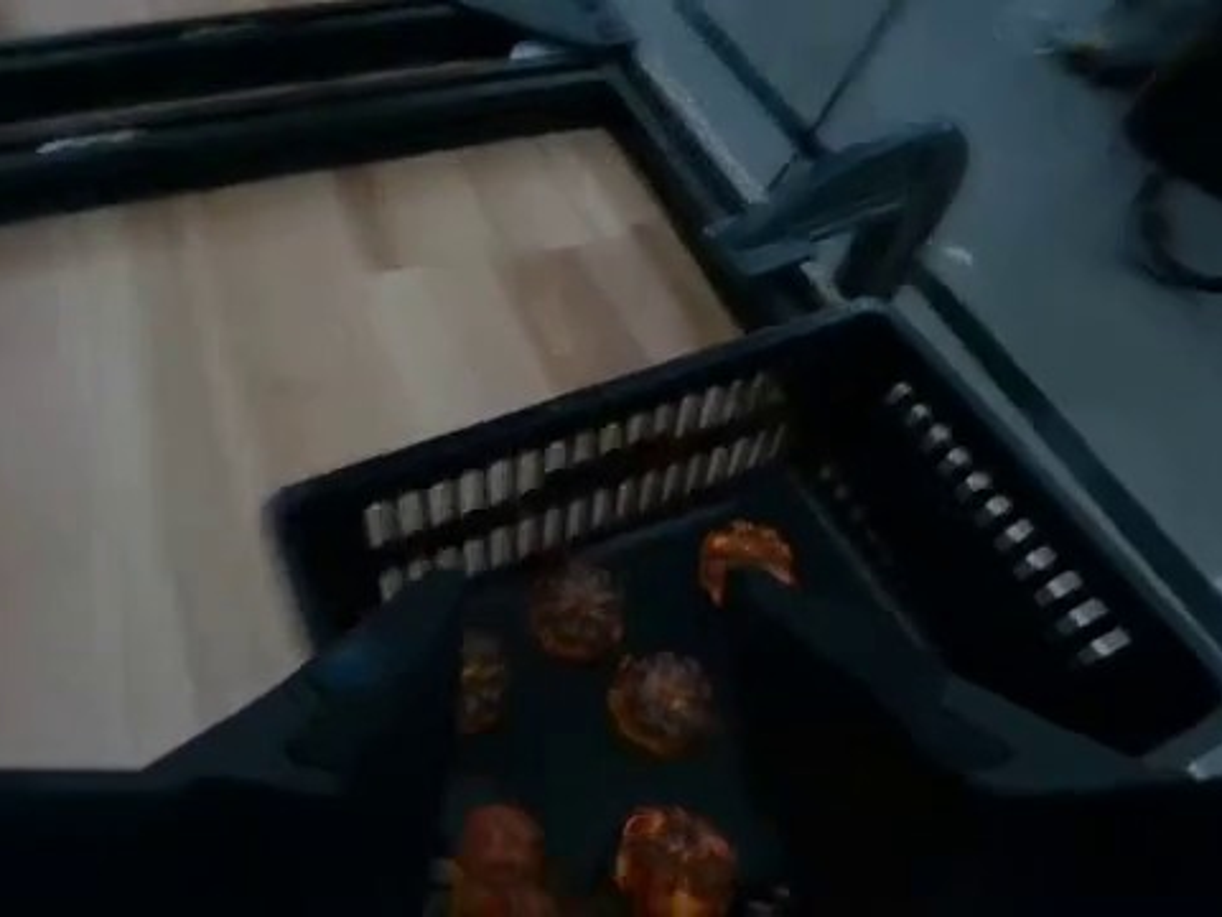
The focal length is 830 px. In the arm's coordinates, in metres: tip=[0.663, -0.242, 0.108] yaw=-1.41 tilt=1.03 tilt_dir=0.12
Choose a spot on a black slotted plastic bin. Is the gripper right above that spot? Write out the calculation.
Black slotted plastic bin: pixel (1014, 551)
Going straight down, the gripper lands at: (534, 807)
Error right in the picture: about 0.105 m
Error up in the picture: about 0.046 m
Picture right, in the arm's axes = (cos(yaw), sin(yaw)) = (cos(-1.41), sin(-1.41)) = (0.160, -0.987)
Picture up, in the arm's axes = (-sin(yaw), cos(yaw)) = (0.987, 0.160)
Move = error right * picture right + error up * picture up = 0.105 * (0.160, -0.987) + 0.046 * (0.987, 0.160) = (0.062, -0.096) m
New position = tip + move = (0.663, -0.242) + (0.062, -0.096) = (0.725, -0.338) m
Distance to move = sqrt(0.062^2 + (-0.096)^2) = 0.114 m
Lined up (within 0.02 m)? 0.114 >= 0.02, so no
